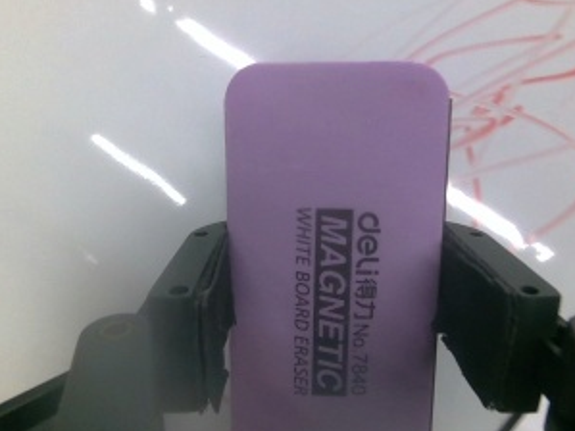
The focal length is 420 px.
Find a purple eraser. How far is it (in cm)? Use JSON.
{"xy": [337, 126], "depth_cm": 8.2}
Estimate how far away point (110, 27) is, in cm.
13.4
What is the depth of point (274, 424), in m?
0.092
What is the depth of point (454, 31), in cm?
13.1
